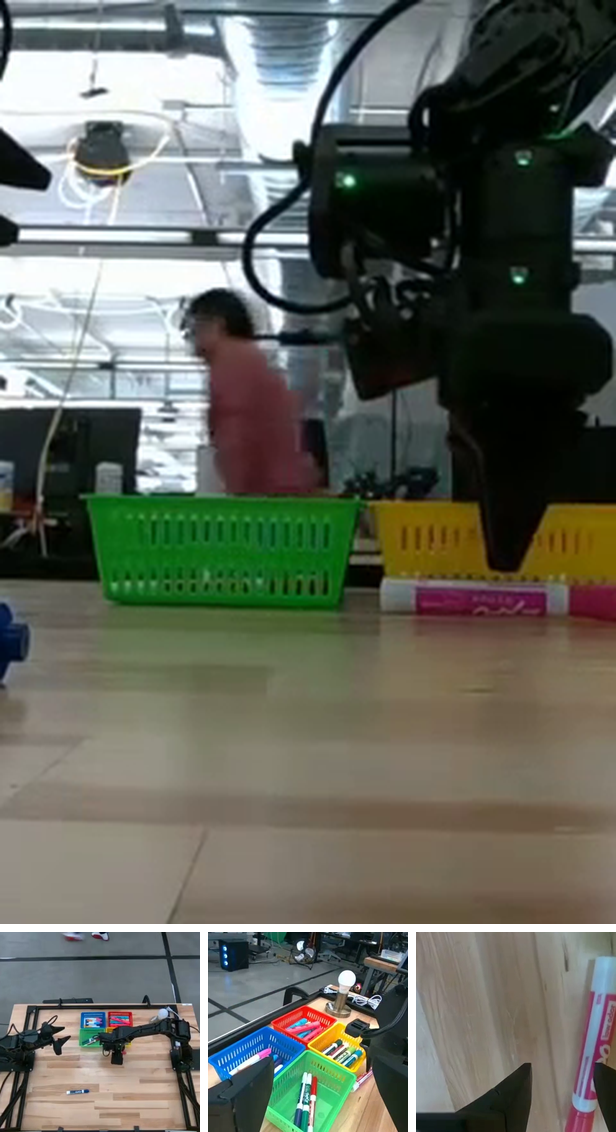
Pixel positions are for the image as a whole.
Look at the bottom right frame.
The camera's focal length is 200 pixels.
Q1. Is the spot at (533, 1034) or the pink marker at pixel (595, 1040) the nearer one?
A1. The pink marker at pixel (595, 1040)

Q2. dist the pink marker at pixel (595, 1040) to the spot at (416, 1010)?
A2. 111mm

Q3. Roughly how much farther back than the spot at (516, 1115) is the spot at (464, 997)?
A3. 55mm

